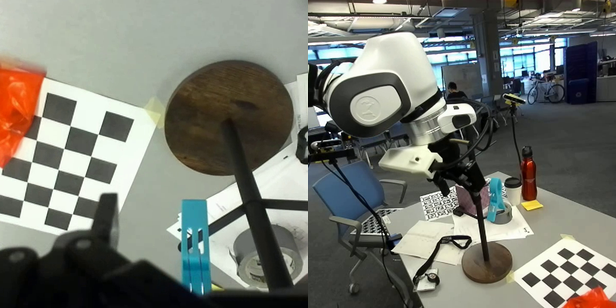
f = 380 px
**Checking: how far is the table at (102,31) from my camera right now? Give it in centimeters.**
45.7

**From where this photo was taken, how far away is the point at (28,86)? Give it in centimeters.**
48.4

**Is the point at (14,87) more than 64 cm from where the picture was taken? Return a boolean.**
False

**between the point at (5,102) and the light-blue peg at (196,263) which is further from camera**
point at (5,102)

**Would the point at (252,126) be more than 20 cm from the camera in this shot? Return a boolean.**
True

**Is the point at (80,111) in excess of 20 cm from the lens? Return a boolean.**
True

